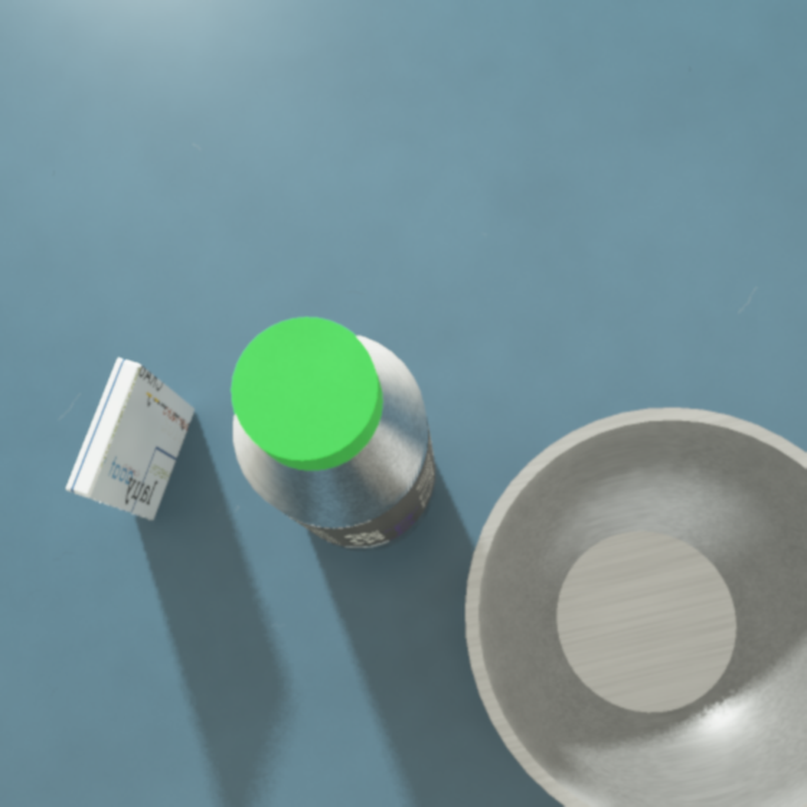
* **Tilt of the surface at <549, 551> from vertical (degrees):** 43 deg
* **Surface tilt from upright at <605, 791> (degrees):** 19 deg
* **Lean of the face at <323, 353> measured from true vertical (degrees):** 90 deg
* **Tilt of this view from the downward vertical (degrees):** 14 deg
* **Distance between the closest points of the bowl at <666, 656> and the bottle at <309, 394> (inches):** 0.8 in
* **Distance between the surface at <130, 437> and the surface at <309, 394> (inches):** 3.9 in
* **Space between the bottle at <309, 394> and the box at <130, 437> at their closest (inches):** 1.5 in
